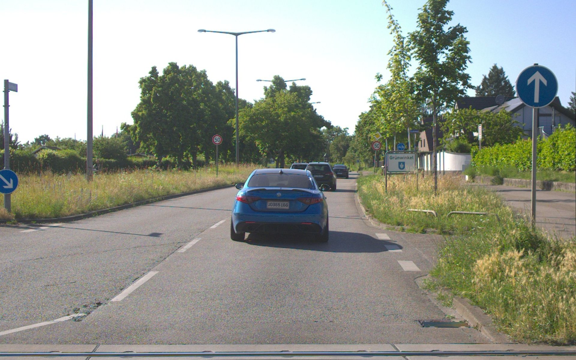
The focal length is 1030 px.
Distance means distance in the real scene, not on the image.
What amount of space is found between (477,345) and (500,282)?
7.39ft

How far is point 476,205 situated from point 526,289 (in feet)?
45.3

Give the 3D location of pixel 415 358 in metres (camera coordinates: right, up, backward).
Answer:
(1.09, -1.52, -8.65)

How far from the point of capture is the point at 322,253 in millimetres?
18056

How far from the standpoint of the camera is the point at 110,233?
850 inches

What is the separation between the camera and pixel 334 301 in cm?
1196

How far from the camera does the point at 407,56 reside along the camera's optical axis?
3694 centimetres

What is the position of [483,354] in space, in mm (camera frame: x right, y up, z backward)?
(1687, -1511, -8801)

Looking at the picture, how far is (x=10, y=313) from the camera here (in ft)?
35.0

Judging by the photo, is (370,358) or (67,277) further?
(67,277)

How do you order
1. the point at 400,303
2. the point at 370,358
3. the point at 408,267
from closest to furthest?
the point at 370,358 < the point at 400,303 < the point at 408,267

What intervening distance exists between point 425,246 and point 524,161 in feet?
107

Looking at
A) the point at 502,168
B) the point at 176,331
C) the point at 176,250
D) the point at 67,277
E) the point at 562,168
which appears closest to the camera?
the point at 176,331

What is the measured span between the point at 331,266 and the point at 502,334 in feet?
21.3

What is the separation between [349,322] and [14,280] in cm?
527

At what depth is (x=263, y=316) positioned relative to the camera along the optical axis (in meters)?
10.8

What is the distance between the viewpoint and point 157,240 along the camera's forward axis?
66.5ft

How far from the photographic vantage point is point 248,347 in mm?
8883

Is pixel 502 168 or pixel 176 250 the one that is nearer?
pixel 176 250

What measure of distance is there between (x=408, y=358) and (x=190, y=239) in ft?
39.4

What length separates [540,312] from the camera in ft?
31.8

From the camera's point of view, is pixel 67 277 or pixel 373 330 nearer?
pixel 373 330

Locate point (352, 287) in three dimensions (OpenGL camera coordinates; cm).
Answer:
(86, -143, -1335)
